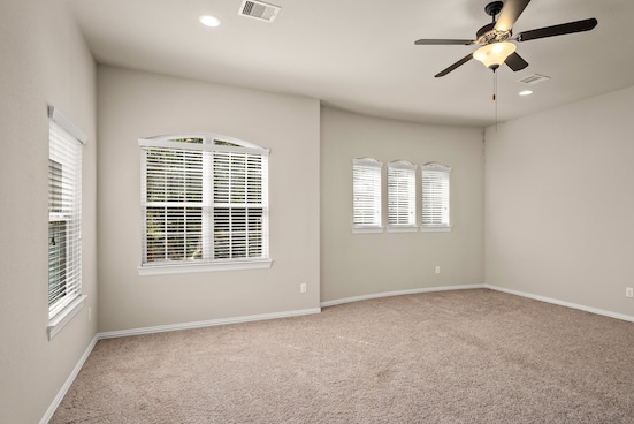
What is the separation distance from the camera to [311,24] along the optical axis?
313 centimetres

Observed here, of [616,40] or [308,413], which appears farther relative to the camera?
[616,40]

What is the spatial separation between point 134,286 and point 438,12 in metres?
4.03

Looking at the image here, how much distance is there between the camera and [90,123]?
372cm

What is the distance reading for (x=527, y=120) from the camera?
5.89 m

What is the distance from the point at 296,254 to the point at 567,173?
4117 millimetres

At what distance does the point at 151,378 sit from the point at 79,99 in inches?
97.2

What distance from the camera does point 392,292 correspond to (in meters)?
6.08

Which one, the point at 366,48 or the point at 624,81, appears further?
the point at 624,81

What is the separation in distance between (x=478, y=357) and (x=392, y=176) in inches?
135

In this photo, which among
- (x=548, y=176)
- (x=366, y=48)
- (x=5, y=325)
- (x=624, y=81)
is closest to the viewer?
(x=5, y=325)

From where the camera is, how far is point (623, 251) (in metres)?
4.59

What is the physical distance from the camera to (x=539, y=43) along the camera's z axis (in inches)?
133

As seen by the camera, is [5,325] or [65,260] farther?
[65,260]

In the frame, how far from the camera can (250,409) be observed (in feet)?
8.30

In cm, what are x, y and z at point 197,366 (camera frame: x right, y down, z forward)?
(-105, 136, 327)

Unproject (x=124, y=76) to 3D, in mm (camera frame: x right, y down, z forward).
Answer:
(-2100, -1480, 4152)

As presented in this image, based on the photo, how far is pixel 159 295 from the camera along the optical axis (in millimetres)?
4249

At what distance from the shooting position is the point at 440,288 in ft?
21.2

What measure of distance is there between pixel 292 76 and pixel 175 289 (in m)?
2.80

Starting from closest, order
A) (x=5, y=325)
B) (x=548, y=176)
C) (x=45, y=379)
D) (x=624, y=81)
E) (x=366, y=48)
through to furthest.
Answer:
(x=5, y=325) < (x=45, y=379) < (x=366, y=48) < (x=624, y=81) < (x=548, y=176)

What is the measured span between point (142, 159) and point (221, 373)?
8.20 ft

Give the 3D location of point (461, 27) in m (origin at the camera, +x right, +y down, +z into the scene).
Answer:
(1.23, -1.56, 3.09)
